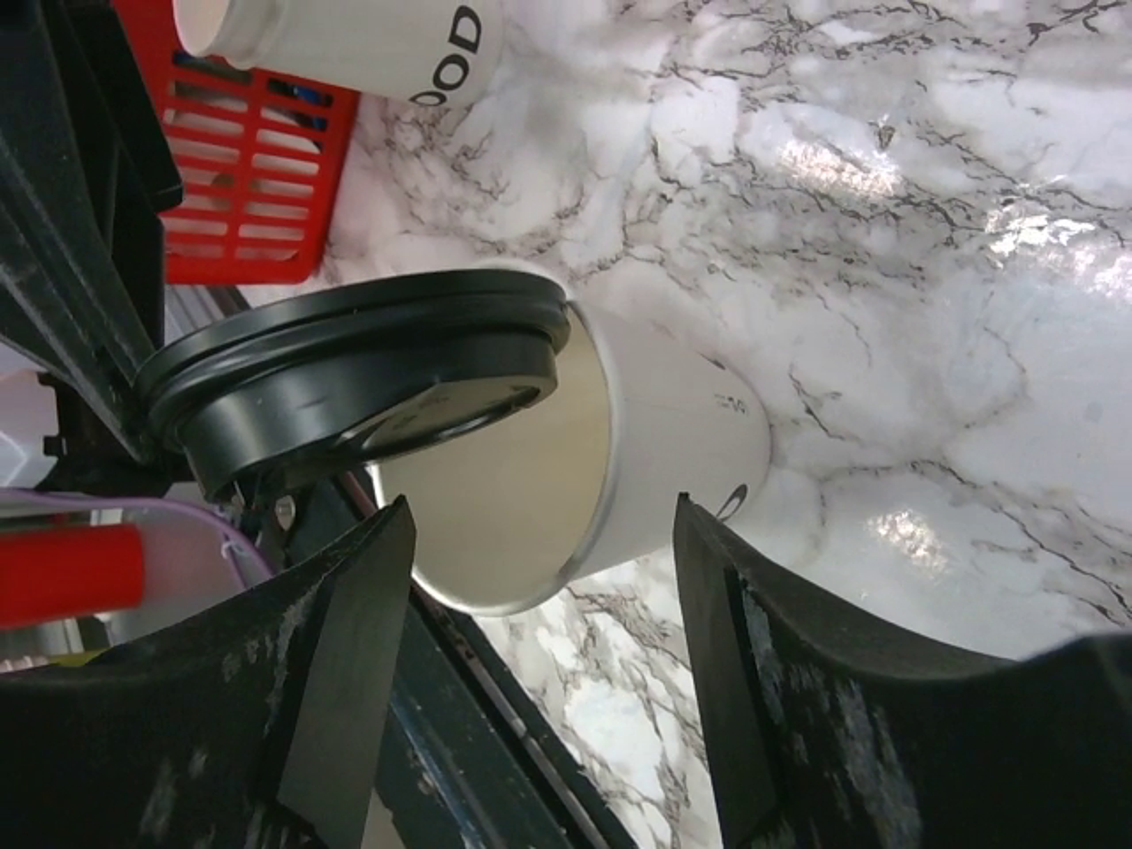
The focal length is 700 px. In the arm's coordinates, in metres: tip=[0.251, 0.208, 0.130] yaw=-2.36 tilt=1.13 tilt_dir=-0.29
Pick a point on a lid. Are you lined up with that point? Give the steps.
Lid: at (354, 363)
Going straight down, the gripper lands at: (654, 509)
Error right in the image: about 0.003 m
Error up in the image: about 0.029 m
Image right, in the arm's axes = (cos(yaw), sin(yaw)) = (cos(-2.36), sin(-2.36)) = (-0.710, -0.704)
Image up, in the arm's axes = (-sin(yaw), cos(yaw)) = (0.704, -0.710)
Move = error right * image right + error up * image up = 0.003 * (-0.710, -0.704) + 0.029 * (0.704, -0.710) = (0.018, -0.023) m
New position = tip + move = (0.251, 0.208) + (0.018, -0.023) = (0.269, 0.185) m
Length of the move = sqrt(0.018^2 + (-0.023)^2) = 0.029 m
Lined up (within 0.02 m)? 0.029 >= 0.02, so no
